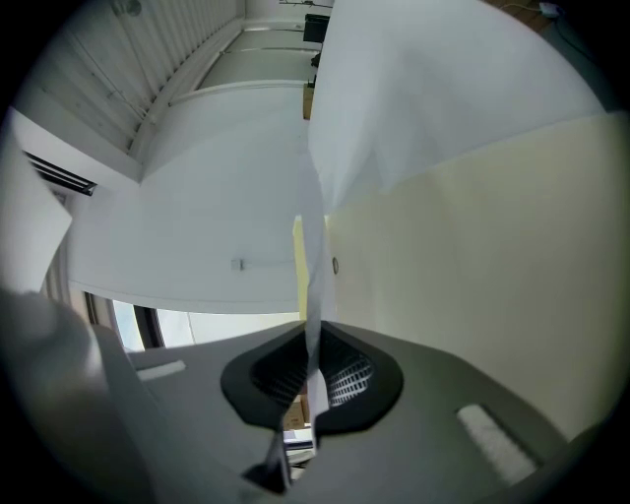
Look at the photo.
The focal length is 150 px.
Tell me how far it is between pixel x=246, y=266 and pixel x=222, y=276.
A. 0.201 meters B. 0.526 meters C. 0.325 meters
A
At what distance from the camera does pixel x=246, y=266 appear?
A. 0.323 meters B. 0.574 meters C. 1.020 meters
C
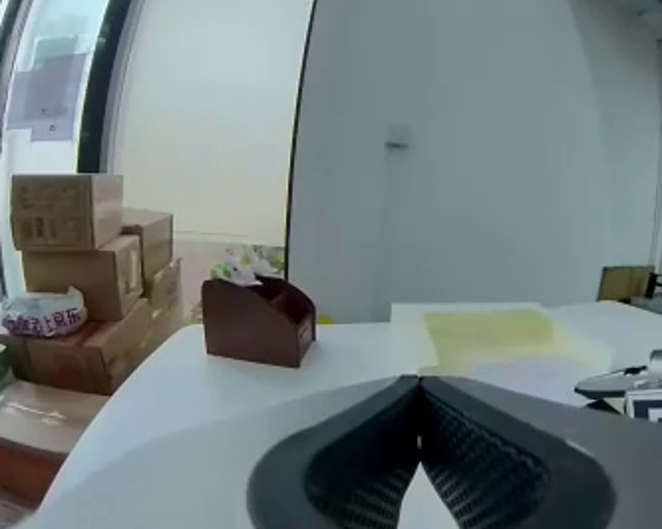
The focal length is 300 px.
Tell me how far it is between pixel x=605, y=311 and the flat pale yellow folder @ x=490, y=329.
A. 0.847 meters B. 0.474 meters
B
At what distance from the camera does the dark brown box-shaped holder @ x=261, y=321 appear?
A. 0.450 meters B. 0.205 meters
A
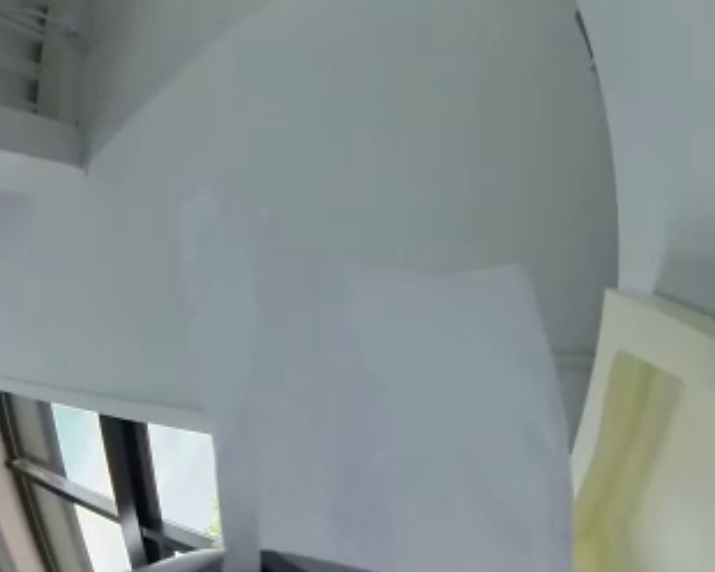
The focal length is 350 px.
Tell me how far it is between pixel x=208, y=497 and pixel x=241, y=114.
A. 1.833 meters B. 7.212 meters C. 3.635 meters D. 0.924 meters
A
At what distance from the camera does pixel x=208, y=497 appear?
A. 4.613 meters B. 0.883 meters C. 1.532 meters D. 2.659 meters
C
